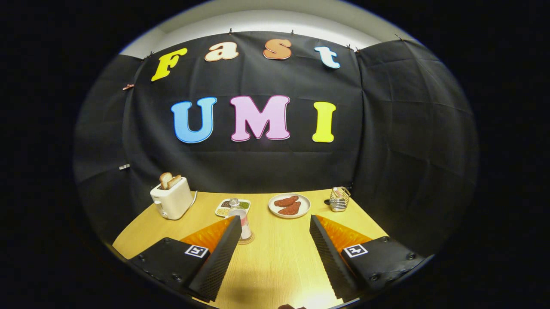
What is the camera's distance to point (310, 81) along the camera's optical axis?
2.372 feet

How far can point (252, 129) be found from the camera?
0.766 metres

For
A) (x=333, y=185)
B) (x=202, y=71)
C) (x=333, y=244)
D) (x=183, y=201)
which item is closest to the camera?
(x=333, y=244)

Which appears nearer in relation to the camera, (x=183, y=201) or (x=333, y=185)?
(x=183, y=201)

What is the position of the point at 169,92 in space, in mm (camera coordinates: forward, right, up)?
(614, -725, 519)

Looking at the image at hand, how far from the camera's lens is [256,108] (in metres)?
0.735

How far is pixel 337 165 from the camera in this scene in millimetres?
891

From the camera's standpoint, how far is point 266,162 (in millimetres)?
827

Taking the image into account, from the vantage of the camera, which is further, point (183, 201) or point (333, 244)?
point (183, 201)

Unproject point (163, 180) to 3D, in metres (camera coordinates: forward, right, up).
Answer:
(0.493, -0.535, -0.109)

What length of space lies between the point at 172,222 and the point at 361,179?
1163 mm

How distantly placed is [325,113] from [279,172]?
50.1 cm

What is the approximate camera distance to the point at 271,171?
84.6 cm

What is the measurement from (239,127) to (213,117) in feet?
0.572

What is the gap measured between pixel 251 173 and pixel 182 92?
0.762 meters

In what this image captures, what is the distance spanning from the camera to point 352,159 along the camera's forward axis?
897 millimetres

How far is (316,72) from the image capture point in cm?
70.7

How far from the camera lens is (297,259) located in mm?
315

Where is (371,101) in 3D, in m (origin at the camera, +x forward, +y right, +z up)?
(0.719, 0.637, 0.457)

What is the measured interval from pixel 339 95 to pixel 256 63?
0.572 metres

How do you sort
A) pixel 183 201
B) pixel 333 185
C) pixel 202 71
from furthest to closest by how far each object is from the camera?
1. pixel 333 185
2. pixel 202 71
3. pixel 183 201

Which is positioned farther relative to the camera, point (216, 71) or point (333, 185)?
point (333, 185)

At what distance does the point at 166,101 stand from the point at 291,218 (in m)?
1.081
